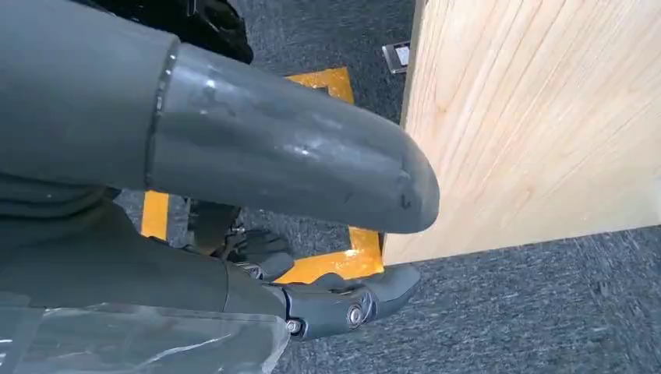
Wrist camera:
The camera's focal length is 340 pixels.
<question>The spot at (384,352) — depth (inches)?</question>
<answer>24.4 in</answer>
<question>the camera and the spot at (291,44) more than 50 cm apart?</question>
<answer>Yes</answer>
